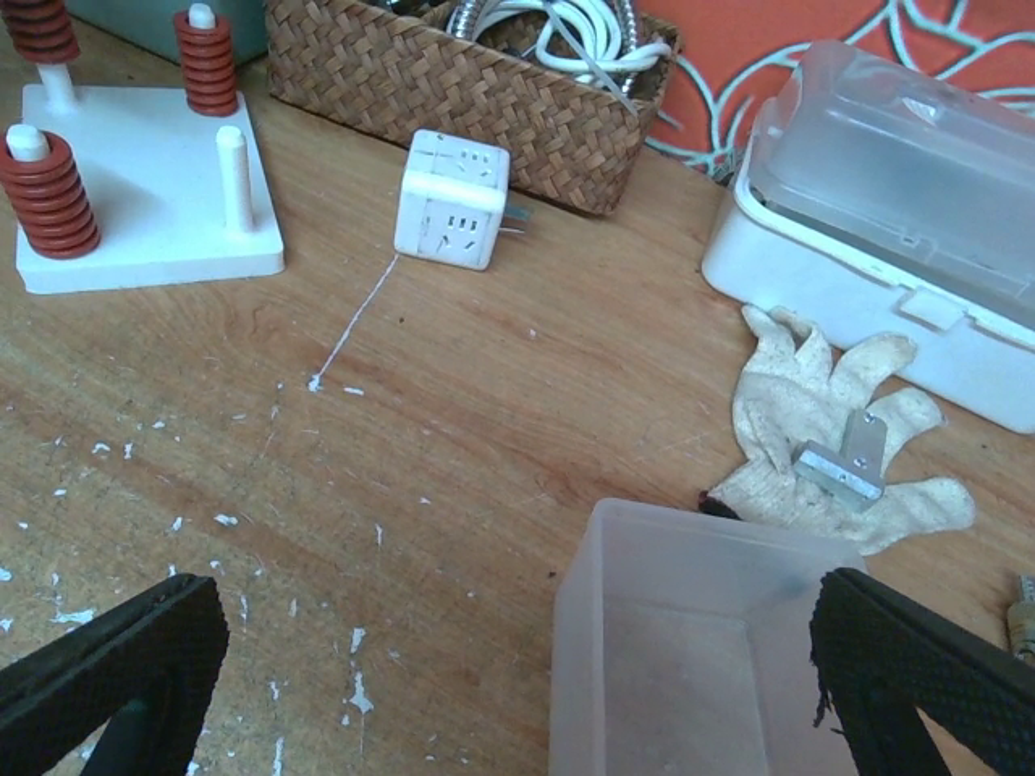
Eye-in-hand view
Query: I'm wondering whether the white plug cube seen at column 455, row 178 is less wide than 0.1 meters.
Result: yes
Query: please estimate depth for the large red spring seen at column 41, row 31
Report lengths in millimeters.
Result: roughly 323 millimeters
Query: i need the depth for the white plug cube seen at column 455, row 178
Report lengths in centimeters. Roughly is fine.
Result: roughly 34 centimeters
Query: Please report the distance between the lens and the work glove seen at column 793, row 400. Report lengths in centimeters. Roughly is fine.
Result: roughly 38 centimeters
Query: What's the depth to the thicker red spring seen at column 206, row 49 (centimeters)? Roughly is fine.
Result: roughly 36 centimeters
